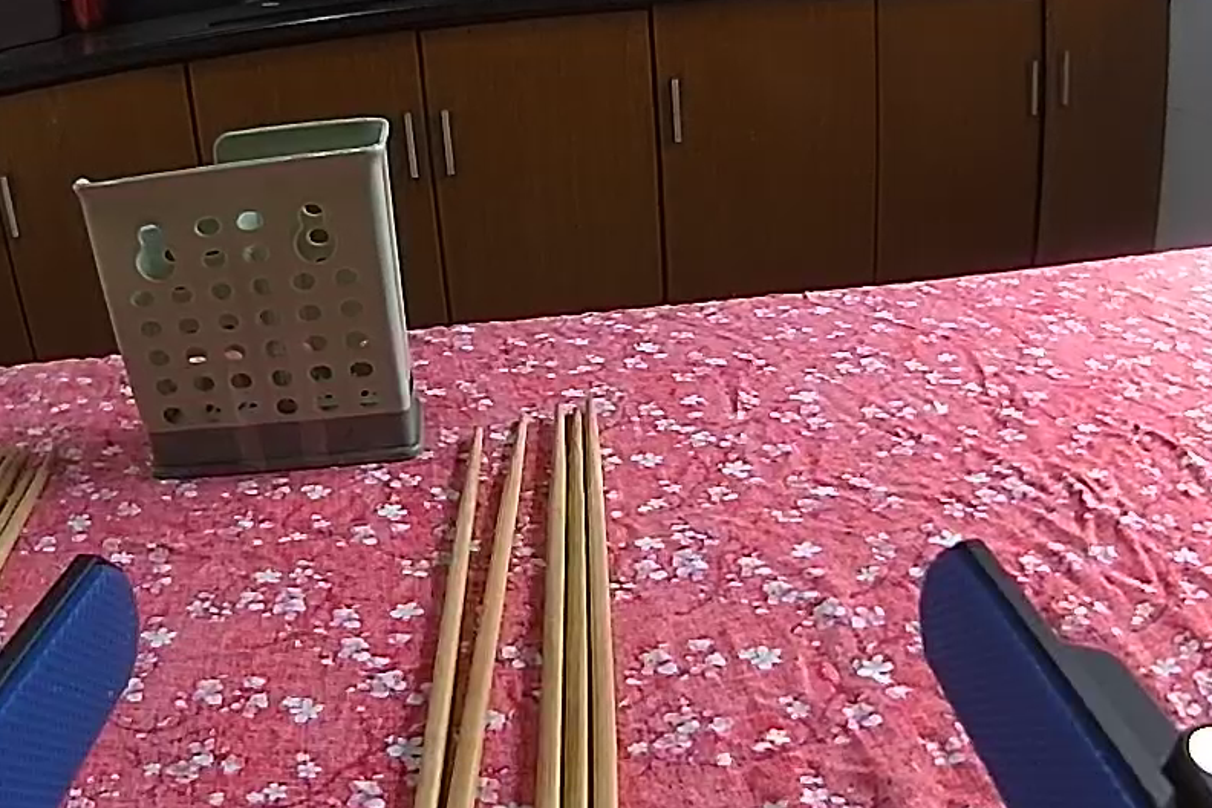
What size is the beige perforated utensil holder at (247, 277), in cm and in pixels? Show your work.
Real size ~ 15.9 cm
Edges: (228, 133), (266, 469)
Size in the image = sqrt((266 - 228)**2 + (469 - 133)**2) = 338 px
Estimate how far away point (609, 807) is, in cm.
23.1
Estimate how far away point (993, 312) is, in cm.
53.2
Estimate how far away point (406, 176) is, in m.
1.564
